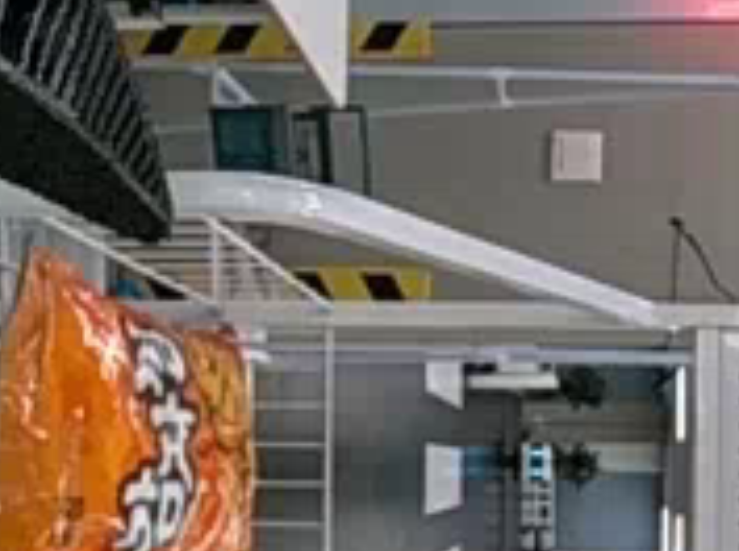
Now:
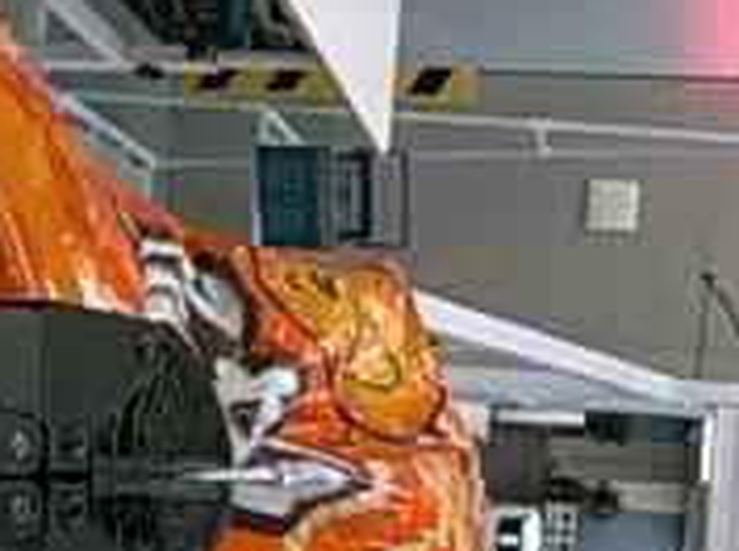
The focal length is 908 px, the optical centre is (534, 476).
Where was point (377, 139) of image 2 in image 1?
[333, 93]
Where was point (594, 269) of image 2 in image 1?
[562, 221]
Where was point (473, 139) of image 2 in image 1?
[432, 95]
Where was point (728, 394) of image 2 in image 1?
[707, 315]
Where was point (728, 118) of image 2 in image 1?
[689, 62]
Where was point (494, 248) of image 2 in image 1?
[459, 205]
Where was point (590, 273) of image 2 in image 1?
[558, 226]
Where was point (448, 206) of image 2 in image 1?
[410, 164]
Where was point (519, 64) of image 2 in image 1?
[475, 15]
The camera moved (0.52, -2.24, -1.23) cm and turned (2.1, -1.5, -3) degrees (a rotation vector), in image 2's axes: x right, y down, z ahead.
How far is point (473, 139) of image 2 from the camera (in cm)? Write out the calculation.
In image 1: (432, 95)
Lens distortion: small
Corrected for the turn = (432, 95) rotated by (-2.1, 1.5, 3) degrees = (476, 130)
Parallax in y = 130 - 139 = -9 px, too small to triangulate
Estimated depth ~ 229.4 cm
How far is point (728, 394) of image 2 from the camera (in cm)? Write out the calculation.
In image 1: (707, 315)
Lens distortion: small
Corrected for the turn = (707, 315) rotated by (-2.1, 1.5, 3) degrees = (738, 358)
Parallax in y = 358 - 394 = -36 px
Pixels from centre = 358 - 476 = -118 px
Depth = (focal length * move down - pixels from centre * move ahead) / parallax = (908 * (-2.24) - (-118) * (-1.23)) / (-36) = (-2033.92 - 145.14) / (-36) = -2179.06 / (-36) = 60.5 cm
